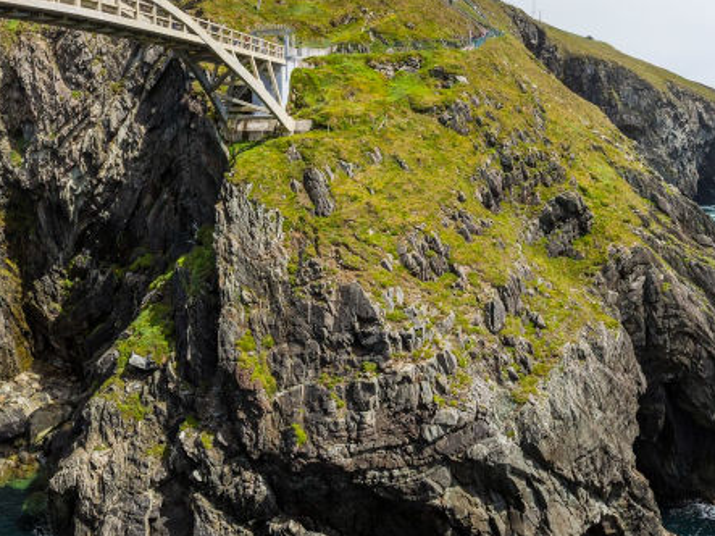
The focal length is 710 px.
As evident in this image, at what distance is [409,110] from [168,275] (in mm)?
19442

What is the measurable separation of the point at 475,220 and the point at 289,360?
14.2 metres

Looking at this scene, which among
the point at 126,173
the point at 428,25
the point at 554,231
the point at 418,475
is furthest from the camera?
the point at 428,25

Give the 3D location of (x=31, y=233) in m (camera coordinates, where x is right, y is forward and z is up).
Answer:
(-25.56, 58.32, 2.89)

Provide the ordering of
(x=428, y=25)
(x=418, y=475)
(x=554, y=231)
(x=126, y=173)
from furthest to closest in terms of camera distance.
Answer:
(x=428, y=25), (x=126, y=173), (x=554, y=231), (x=418, y=475)

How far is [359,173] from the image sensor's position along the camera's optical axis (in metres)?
42.6

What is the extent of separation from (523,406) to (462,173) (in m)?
16.5

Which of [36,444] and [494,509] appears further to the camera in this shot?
[36,444]

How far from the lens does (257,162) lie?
42.4m

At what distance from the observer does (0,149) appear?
5744 cm

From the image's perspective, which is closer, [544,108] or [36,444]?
[36,444]

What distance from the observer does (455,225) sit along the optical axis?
135ft

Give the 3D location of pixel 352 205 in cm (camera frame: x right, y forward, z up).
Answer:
(-17, 4017, 357)

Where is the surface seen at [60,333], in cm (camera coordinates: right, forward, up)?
(-2261, 5699, -488)

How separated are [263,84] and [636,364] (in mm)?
29767

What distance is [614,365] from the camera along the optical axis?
3893 cm

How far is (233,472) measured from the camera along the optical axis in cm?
3534

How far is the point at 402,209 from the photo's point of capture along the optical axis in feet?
133

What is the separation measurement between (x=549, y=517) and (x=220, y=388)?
17.3m

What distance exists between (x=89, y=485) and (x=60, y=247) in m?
25.1

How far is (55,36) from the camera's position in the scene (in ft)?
188

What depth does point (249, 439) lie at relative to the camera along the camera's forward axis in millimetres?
34838

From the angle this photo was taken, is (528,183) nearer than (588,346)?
No
